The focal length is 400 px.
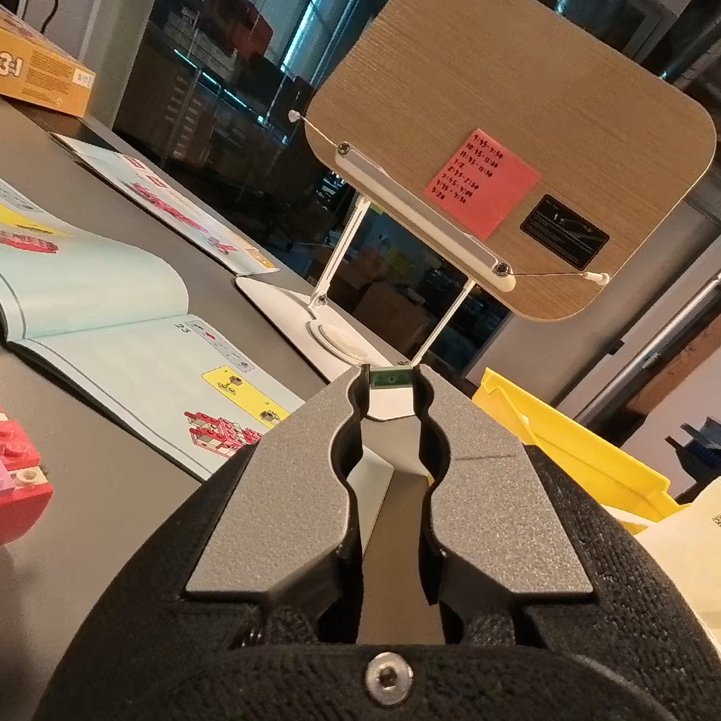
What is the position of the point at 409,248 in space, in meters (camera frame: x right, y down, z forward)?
(0.542, -1.125, 4.251)

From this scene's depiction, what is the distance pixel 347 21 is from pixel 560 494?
6556 millimetres

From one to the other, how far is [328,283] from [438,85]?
0.723 ft

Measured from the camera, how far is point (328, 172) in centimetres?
430.7

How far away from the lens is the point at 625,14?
2947mm

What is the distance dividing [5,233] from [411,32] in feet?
1.289

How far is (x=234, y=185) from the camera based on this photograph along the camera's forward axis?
424.5 cm

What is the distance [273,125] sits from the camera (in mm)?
4326

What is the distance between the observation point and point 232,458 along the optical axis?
93 mm

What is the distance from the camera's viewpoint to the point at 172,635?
0.057 meters

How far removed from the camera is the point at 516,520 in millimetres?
70

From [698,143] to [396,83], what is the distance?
10.96 inches

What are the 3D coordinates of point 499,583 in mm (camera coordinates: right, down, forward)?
(23, 37, 59)

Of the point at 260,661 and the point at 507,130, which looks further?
the point at 507,130

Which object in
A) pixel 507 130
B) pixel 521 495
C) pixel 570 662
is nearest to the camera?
pixel 570 662

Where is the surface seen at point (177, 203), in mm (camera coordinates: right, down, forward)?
(-219, -187, 534)

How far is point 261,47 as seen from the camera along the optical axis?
384.9cm

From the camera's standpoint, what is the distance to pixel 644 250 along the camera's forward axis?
3.466 meters

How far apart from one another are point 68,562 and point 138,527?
0.025 meters

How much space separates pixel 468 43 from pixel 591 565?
48.5cm

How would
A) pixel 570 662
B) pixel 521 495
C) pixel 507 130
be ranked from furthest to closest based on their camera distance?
1. pixel 507 130
2. pixel 521 495
3. pixel 570 662
